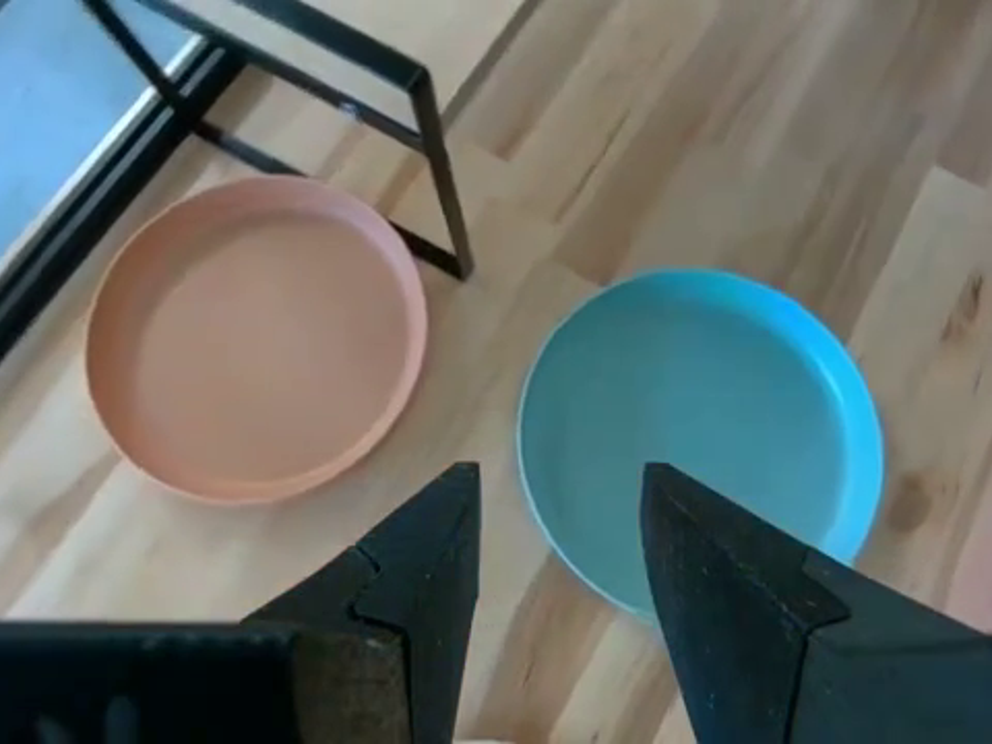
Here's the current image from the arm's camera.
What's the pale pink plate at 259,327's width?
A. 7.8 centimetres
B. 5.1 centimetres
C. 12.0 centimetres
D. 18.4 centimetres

D

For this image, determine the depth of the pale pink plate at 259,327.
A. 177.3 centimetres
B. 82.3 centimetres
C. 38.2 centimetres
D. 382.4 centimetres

C

